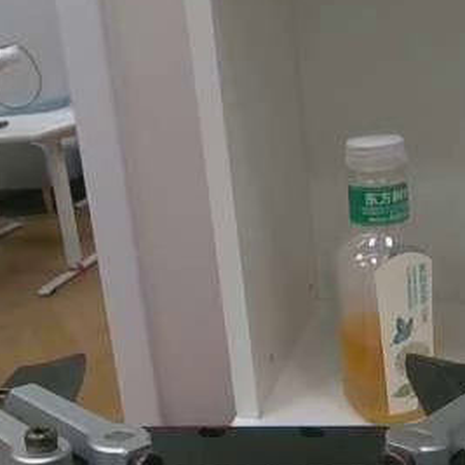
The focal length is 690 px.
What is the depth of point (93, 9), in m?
0.73
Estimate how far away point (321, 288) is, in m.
0.73
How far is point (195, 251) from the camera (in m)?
0.78
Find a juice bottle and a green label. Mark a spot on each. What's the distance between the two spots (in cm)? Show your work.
Juice bottle: pixel (385, 277), depth ≈ 46.1 cm
Green label: pixel (373, 204), depth ≈ 46.4 cm
Gap across the image ≈ 5.0 cm
Depth gap = 46.4 − 46.1 = 0.3 cm
Distance = √(gap across the image² + depth gap²) = √(5.0² + 0.3²) = 5.0 cm
